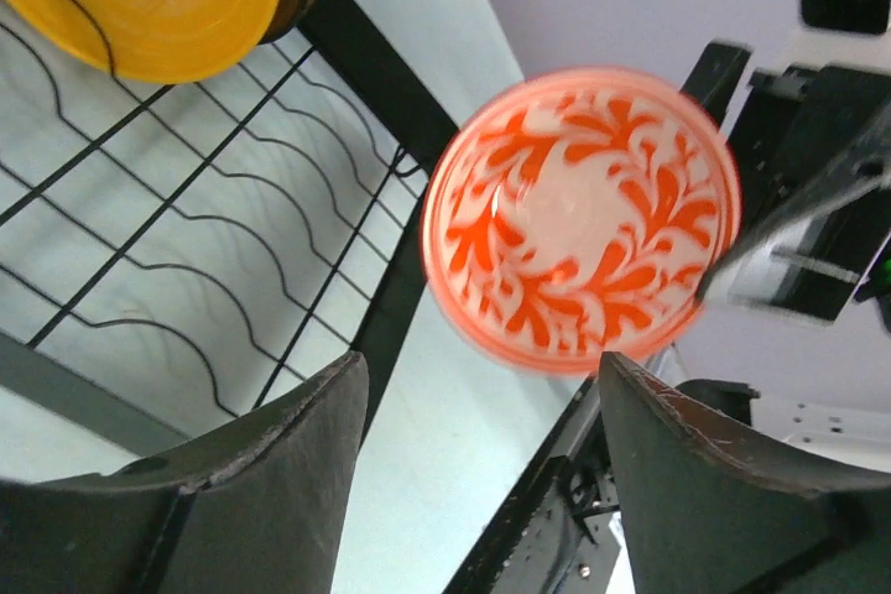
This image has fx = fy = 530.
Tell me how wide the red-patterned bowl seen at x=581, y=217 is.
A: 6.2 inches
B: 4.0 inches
B
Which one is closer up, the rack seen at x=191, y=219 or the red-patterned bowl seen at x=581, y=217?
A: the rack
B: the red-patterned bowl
B
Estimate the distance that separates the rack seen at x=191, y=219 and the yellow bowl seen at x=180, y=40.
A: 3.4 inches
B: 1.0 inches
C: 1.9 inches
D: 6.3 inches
A
